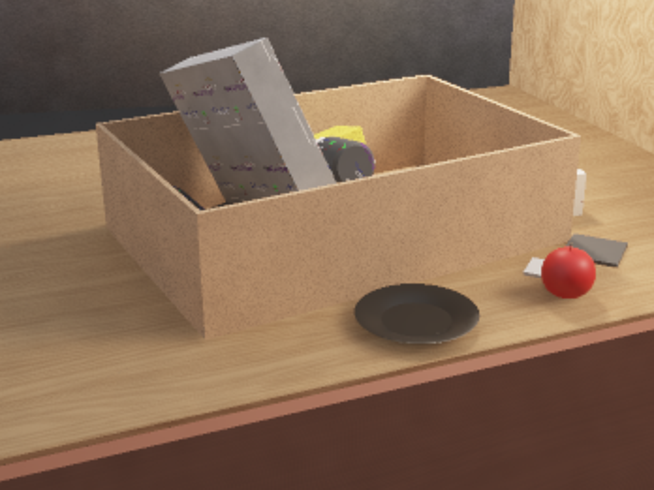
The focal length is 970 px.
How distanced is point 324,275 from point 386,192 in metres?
0.14

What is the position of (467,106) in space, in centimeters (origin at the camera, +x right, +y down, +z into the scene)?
(23.7, -23.6, 162.7)

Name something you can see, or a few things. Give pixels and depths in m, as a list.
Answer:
- box [247,122]: 1.295 m
- tile [600,248]: 1.436 m
- plate [416,314]: 1.260 m
- jar [346,158]: 1.418 m

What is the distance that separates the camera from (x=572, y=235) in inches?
58.27

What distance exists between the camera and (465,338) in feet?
3.97

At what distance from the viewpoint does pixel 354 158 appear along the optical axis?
1424mm

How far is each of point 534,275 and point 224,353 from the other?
463mm

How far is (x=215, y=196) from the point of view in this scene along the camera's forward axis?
159.8cm

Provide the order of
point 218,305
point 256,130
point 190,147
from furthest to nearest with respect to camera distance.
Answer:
point 190,147, point 256,130, point 218,305

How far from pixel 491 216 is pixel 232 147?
0.38m

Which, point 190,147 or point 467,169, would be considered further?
point 190,147

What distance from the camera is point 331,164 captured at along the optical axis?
1.42 m

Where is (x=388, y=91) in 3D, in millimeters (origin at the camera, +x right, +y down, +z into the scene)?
(107, -270, 1687)

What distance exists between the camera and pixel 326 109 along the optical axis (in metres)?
1.64

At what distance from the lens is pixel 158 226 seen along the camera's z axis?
1287 millimetres

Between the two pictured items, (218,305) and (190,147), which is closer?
(218,305)

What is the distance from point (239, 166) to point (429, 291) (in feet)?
1.10

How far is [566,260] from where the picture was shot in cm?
127.1
